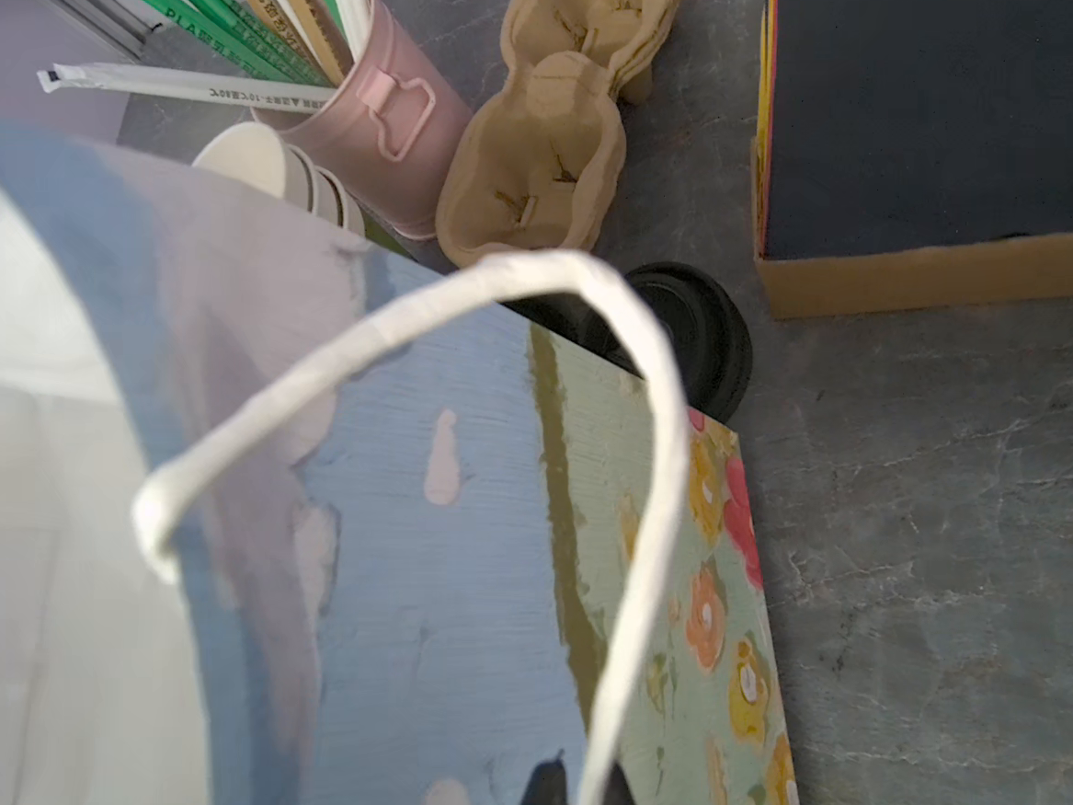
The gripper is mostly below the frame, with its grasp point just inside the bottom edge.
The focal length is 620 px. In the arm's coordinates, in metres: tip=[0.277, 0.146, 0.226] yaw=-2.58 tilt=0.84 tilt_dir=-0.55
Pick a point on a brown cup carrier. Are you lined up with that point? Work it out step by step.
Brown cup carrier: at (537, 167)
Where the gripper would land, going straight down: (759, 691)
Error right in the image ≈ -0.111 m
Error up in the image ≈ 0.273 m
Image right, in the arm's axes = (cos(yaw), sin(yaw)) = (cos(-2.58), sin(-2.58)) = (-0.846, -0.533)
Image up, in the arm's axes = (-sin(yaw), cos(yaw)) = (0.533, -0.846)
Move = error right · image right + error up · image up = -0.111 · (-0.846, -0.533) + 0.273 · (0.533, -0.846) = (0.239, -0.172) m
Target = tip + move = (0.277, 0.146) + (0.239, -0.172) = (0.516, -0.026) m
Distance to move = √(0.239² + (-0.172)²) = 0.294 m
Lined up (within 0.02 m)? 0.294 ≥ 0.02, so no
